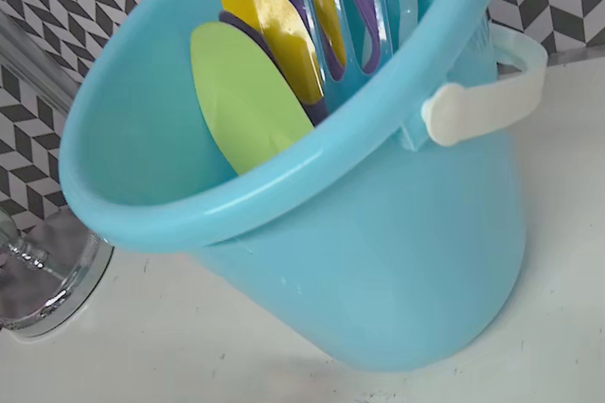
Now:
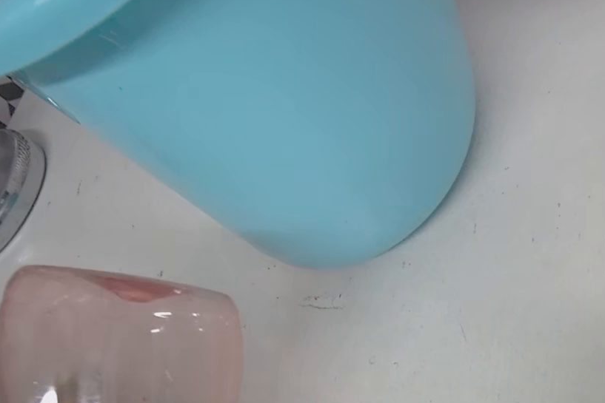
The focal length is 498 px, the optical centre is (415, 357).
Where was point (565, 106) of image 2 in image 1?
out of view
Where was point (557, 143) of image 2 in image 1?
[598, 273]
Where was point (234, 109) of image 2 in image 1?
[338, 266]
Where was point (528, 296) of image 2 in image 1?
out of view
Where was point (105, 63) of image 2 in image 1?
[247, 240]
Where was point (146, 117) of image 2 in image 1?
[266, 271]
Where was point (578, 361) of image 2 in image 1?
out of view
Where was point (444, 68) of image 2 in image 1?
[504, 214]
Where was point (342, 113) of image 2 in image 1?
[422, 261]
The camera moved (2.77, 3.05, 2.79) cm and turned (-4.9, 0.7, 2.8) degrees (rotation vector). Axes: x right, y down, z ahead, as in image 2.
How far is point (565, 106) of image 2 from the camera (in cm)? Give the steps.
In image 1: out of view, so can't triangulate
Estimated depth ~ 27.7 cm
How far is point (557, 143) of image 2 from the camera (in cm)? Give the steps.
In image 1: (598, 273)
Lens distortion: small, but non-square pixels can throw off triangulation
Estimated depth ~ 27.1 cm
